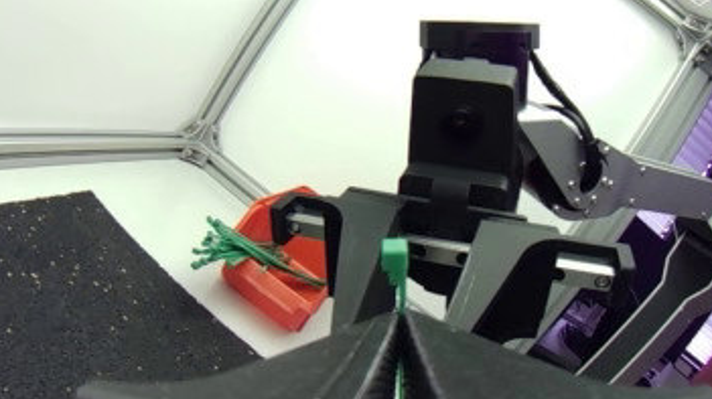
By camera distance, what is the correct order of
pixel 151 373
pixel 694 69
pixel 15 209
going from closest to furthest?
pixel 151 373
pixel 15 209
pixel 694 69

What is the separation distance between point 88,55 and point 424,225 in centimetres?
58.9

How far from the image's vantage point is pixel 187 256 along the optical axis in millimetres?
605

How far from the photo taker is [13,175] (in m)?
0.47

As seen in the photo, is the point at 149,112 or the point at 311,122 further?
the point at 311,122

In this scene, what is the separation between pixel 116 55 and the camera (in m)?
0.60

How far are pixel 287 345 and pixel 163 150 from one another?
1.526ft

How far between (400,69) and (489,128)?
0.66 metres

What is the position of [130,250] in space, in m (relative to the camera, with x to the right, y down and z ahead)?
(-0.275, 0.061, 0.510)

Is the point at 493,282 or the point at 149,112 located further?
the point at 149,112

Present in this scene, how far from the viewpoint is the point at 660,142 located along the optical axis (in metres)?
0.68

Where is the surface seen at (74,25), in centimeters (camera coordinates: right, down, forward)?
(-37.9, -22.7, 49.6)

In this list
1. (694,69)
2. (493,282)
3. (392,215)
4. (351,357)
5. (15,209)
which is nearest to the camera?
(351,357)

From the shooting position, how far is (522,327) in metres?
0.18

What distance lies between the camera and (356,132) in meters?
0.85

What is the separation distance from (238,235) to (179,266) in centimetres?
10.2

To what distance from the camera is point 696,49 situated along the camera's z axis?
61.4 cm

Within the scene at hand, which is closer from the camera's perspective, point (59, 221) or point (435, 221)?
point (435, 221)

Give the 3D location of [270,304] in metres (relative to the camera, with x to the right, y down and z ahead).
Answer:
(-0.111, 0.136, 0.578)

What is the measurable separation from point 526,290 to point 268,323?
18.51 inches

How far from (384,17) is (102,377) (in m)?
0.74

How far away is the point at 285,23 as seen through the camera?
2.829 ft

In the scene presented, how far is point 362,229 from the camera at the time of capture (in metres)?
0.17
